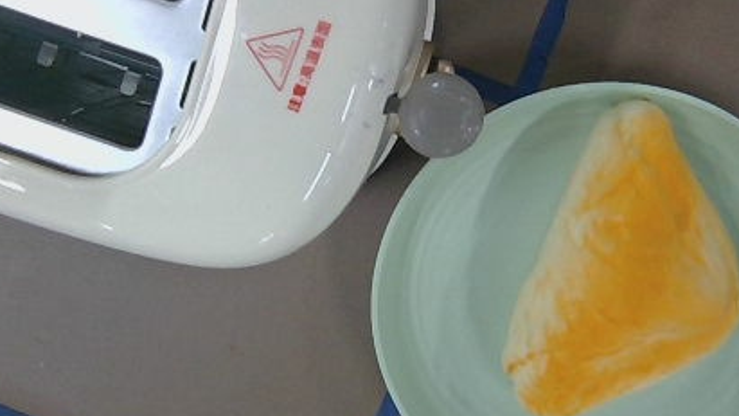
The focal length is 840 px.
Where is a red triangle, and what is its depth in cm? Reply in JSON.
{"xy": [276, 49], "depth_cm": 21.9}
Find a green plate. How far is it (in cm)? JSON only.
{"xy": [468, 229], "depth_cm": 37.7}
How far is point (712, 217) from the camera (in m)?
0.342
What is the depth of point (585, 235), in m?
0.335
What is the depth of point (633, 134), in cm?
33.6
